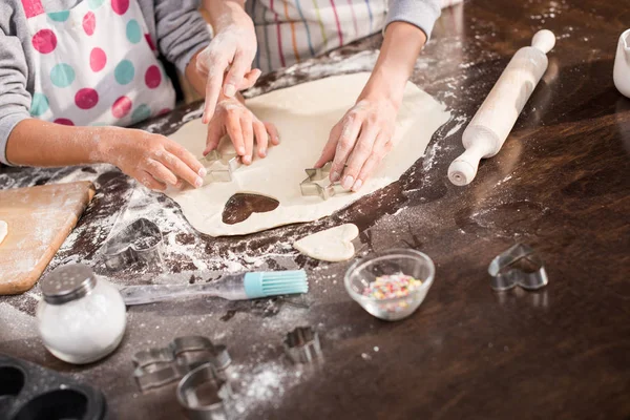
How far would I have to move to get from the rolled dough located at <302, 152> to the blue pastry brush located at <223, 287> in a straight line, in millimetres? 325 mm
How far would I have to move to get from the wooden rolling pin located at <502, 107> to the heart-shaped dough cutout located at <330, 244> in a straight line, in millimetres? 301 mm
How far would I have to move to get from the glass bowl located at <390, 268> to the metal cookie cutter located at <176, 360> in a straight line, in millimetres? 250 mm
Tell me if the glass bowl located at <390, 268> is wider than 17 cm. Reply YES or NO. NO
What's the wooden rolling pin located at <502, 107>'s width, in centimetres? 4.7 cm
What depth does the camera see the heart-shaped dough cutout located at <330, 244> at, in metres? 1.173 m
